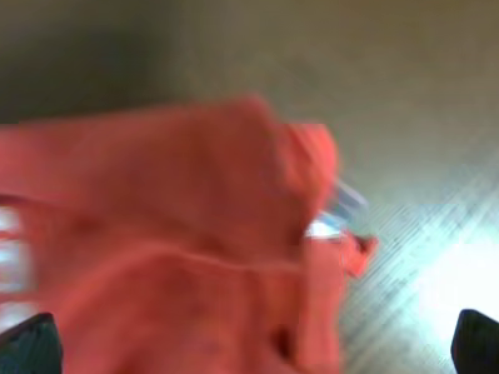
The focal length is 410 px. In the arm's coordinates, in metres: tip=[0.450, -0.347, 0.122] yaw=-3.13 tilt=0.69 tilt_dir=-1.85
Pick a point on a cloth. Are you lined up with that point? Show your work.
Cloth: at (118, 220)
Spot straight below the gripper: (214, 305)
Offset right in the picture: about -0.041 m
Offset up in the picture: about 0.033 m
Picture right, in the arm's axes = (cos(yaw), sin(yaw)) = (cos(-3.13), sin(-3.13)) = (-1.000, -0.012)
Picture up, in the arm's axes = (-sin(yaw), cos(yaw)) = (0.012, -1.000)
Move = offset right * picture right + offset up * picture up = -0.041 * (-1.000, -0.012) + 0.033 * (0.012, -1.000) = (0.041, -0.033) m
Target = tip + move = (0.450, -0.347) + (0.041, -0.033) = (0.491, -0.380) m
Distance to move = sqrt(0.041^2 + (-0.033)^2) = 0.053 m
Lined up (within 0.02 m)? 0.053 >= 0.02, so no
